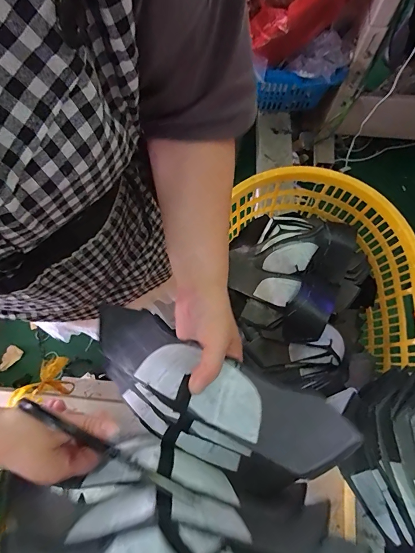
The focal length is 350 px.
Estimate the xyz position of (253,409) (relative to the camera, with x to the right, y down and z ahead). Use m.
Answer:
(0.046, 0.134, 0.353)

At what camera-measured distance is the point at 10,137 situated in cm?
18.5

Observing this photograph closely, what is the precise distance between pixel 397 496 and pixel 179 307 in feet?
1.003

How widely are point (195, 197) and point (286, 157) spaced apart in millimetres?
877

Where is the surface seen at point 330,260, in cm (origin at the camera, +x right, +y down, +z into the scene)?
(26.5, -3.5, 75.5)

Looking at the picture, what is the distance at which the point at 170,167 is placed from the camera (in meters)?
0.351

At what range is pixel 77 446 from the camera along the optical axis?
0.339m

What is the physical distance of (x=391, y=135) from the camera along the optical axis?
4.383ft

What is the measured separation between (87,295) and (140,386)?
0.150 meters

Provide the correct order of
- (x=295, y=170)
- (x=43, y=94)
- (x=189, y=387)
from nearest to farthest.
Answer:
(x=43, y=94)
(x=189, y=387)
(x=295, y=170)

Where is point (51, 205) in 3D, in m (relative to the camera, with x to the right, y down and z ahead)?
(-0.104, -0.047, 0.232)

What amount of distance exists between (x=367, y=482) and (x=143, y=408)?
0.881 ft

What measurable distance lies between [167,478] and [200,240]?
0.757ft

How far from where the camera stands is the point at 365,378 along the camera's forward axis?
2.386ft

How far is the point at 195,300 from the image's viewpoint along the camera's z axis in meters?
0.375

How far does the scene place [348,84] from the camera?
1084 millimetres

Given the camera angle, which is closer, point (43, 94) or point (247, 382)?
point (43, 94)

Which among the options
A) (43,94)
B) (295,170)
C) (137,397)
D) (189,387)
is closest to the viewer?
(43,94)

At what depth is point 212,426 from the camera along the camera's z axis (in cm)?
34.3

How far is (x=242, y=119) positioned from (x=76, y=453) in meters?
0.363

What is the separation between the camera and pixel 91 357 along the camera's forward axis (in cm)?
118.1

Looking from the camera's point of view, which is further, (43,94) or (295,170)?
(295,170)

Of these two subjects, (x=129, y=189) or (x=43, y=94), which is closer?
(x=43, y=94)
